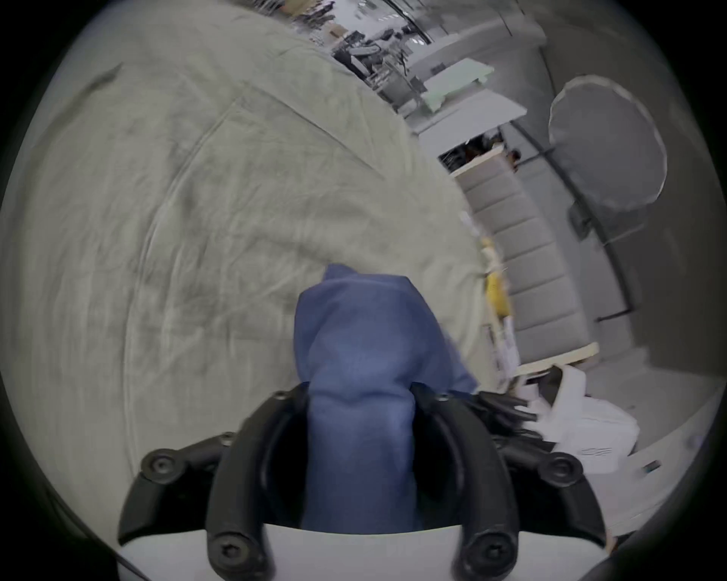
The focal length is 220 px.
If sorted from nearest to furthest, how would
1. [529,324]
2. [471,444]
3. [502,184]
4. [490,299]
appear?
[471,444] → [490,299] → [529,324] → [502,184]

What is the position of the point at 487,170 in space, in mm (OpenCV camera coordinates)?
(684, -671, 950)

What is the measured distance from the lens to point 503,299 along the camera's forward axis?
21.57 inches

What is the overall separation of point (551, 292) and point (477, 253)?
43.4 cm

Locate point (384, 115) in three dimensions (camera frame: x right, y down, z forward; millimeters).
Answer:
(49, -428, 408)

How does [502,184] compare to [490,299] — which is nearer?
[490,299]

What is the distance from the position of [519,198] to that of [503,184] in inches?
4.82

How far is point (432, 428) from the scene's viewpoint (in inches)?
2.81

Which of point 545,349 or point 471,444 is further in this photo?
point 545,349

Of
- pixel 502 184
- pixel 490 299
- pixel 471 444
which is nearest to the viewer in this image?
pixel 471 444

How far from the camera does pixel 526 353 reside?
0.708 meters

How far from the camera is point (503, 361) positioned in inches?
20.16

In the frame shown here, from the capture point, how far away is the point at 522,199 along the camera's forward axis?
0.810m

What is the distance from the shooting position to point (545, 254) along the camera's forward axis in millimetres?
714

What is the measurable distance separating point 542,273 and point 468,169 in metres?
0.727

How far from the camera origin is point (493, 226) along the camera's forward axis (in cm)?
90.5

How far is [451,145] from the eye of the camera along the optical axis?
2169 mm

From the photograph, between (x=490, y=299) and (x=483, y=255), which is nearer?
(x=490, y=299)

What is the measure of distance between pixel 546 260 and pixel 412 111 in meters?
3.907

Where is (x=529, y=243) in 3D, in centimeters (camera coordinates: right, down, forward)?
(74.8, -21.7, 77.3)

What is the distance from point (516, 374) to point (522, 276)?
0.420 m

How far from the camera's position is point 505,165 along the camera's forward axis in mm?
880

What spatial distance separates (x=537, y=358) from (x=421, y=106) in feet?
13.881
